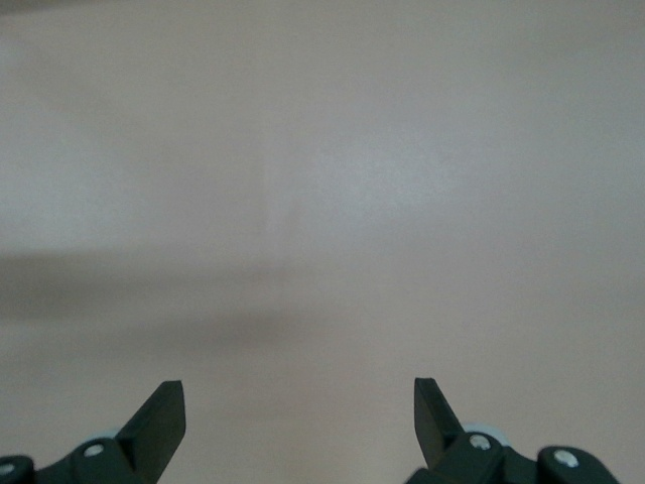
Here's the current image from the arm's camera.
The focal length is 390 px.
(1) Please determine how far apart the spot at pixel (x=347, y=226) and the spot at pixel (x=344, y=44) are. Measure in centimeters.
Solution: Straight line: 27.8 cm.
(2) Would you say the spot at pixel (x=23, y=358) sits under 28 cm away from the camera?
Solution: No
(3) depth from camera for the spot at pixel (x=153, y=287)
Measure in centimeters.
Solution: The camera is 62.1 cm from the spot at pixel (x=153, y=287).
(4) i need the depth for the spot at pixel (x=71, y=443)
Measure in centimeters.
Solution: I'd say 63.8 cm.
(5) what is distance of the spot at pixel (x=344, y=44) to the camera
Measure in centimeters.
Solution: 59.5 cm from the camera.
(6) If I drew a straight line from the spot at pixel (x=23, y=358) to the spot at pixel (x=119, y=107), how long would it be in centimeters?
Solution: About 43.4 cm.
